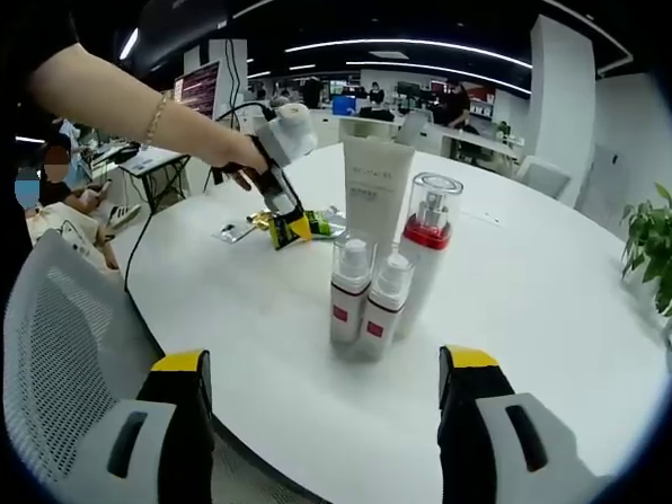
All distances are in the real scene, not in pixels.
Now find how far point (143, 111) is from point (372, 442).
Just about 39.9 centimeters.
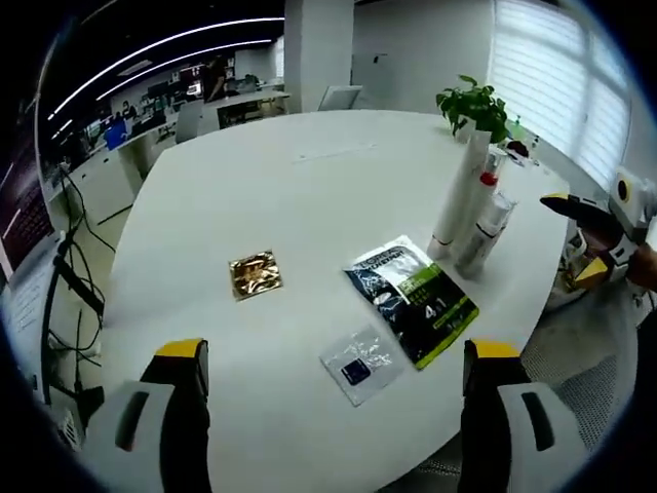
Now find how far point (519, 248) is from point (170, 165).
Just about 99.5 centimeters.
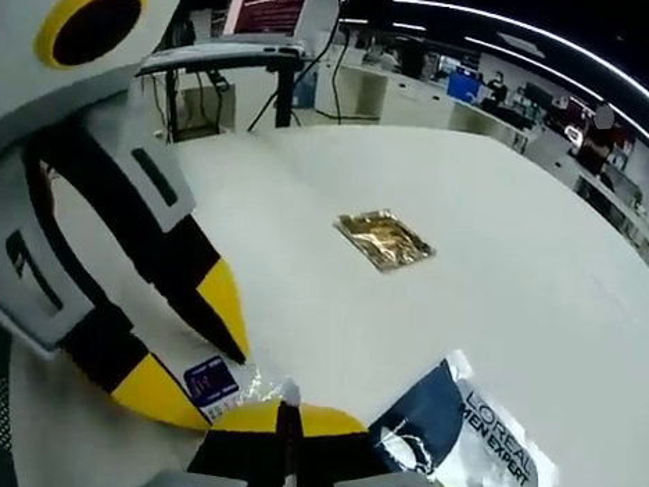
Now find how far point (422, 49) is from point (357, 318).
Just about 469.4 centimeters.
